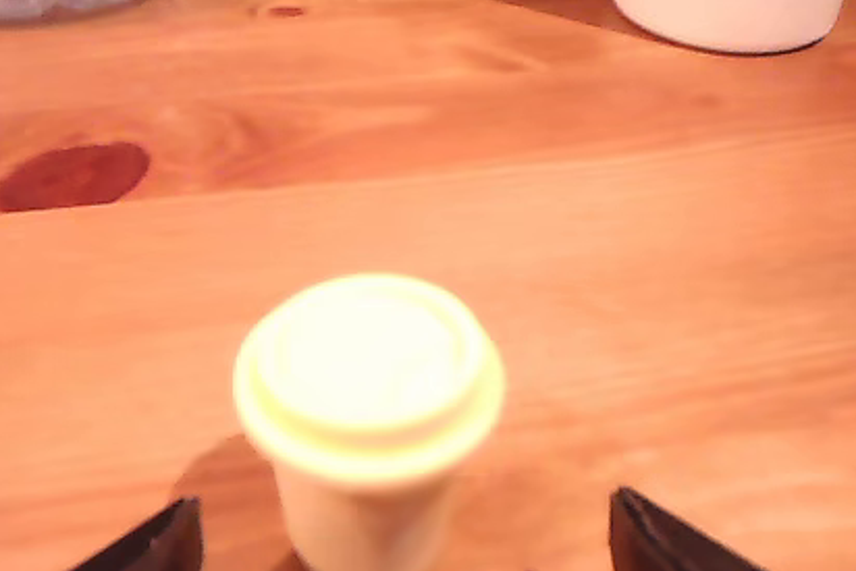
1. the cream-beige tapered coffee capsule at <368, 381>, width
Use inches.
1.3 inches
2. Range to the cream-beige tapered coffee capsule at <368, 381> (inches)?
4.7 inches
